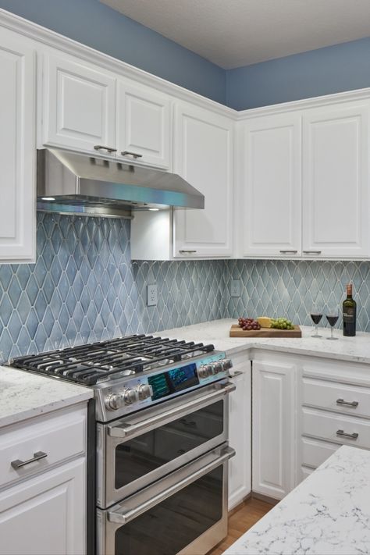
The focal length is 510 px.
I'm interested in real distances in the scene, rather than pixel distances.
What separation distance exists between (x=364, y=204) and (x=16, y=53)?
1982 millimetres

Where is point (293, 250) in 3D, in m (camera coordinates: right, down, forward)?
(0.68, -0.17, 3.18)

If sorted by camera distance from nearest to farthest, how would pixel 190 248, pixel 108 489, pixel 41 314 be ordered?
pixel 108 489
pixel 41 314
pixel 190 248

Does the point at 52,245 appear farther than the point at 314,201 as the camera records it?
No

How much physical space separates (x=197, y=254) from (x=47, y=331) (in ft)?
3.23

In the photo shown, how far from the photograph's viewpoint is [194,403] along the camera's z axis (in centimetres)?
233

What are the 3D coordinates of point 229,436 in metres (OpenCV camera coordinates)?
(0.24, 0.86, 2.76)

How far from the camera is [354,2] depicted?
2.82 meters

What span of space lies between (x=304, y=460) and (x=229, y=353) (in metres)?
0.73

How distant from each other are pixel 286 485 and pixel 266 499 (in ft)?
0.62

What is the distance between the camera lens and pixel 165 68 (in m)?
3.31

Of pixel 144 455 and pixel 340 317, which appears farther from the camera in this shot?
pixel 340 317

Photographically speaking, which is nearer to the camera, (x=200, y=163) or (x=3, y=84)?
(x=3, y=84)

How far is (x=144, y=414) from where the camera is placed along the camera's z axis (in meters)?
2.07

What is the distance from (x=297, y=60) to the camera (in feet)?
11.6

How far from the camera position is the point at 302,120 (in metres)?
3.13

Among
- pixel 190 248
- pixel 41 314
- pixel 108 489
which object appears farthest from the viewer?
pixel 190 248

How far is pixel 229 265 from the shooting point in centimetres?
384

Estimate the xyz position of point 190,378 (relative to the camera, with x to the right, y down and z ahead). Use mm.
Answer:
(27, 460, 2326)

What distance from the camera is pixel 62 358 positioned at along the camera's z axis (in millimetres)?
2312

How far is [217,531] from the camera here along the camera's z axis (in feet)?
8.29

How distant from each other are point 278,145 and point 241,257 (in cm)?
75

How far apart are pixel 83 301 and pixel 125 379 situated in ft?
2.58
